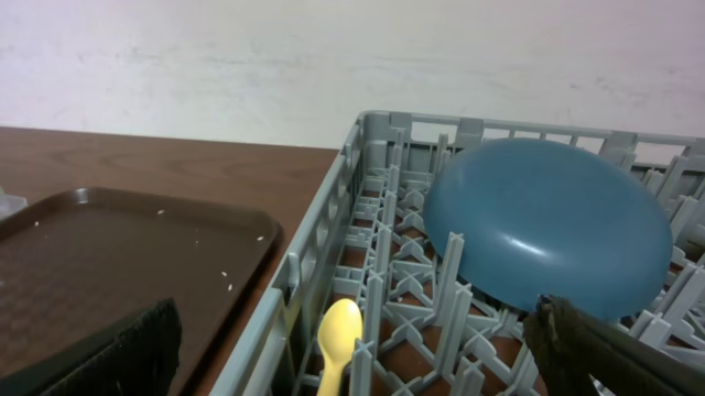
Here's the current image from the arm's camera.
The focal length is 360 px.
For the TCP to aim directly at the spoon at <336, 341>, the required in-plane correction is nine millimetres to the left and one hundred twenty-five millimetres down.
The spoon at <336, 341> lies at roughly two hundred fifty millimetres from the camera.
